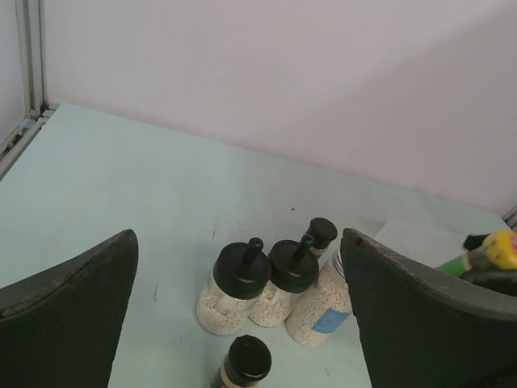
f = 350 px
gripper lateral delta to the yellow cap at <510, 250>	19 cm to the right
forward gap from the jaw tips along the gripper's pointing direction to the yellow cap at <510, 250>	4 cm
